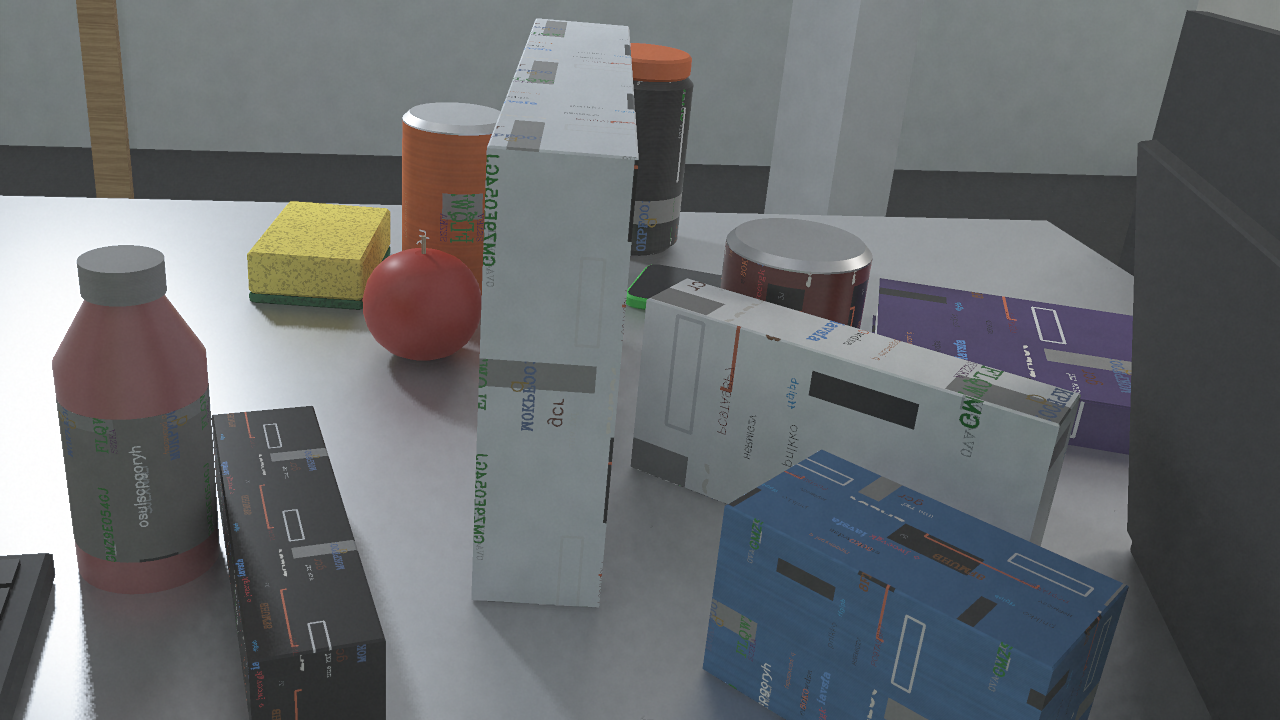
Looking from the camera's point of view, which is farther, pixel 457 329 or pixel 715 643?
pixel 457 329

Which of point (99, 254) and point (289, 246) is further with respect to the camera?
point (289, 246)

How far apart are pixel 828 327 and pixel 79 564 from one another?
0.333 meters

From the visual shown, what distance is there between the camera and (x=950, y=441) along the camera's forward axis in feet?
1.640

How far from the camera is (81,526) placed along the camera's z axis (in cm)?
46.3

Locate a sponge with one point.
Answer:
(318, 255)

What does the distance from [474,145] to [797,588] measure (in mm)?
387

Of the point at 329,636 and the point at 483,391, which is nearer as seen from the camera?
the point at 329,636

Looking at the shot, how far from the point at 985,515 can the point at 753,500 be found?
0.127 meters

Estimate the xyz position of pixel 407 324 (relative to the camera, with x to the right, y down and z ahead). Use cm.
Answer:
(-12.8, -1.9, 65.4)

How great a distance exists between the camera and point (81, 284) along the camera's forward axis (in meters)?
0.435

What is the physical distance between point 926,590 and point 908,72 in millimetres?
1669

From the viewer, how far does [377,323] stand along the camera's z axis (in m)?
0.661

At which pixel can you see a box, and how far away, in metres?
(553,315), 0.434 metres

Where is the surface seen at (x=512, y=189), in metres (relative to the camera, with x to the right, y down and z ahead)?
(-0.044, -0.059, 0.414)

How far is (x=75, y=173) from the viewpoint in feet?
11.813

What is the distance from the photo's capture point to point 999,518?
1.637 ft

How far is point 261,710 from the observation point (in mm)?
396

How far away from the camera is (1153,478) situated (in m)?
0.512
